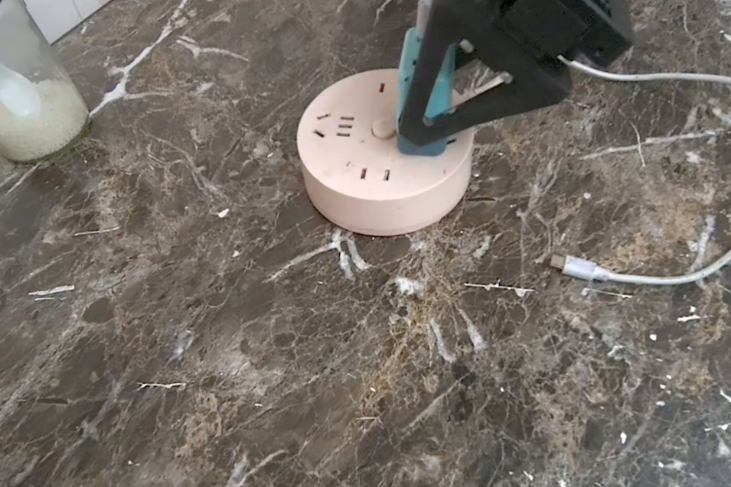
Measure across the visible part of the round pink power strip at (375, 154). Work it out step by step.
Real span ~ 10.3 cm
Endpoints: (310, 104), (449, 211)
Apparent span = sqrt((449 - 310)**2 + (211 - 104)**2) = 175 px
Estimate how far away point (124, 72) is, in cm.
39.1
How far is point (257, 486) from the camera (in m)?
0.229
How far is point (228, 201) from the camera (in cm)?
31.5
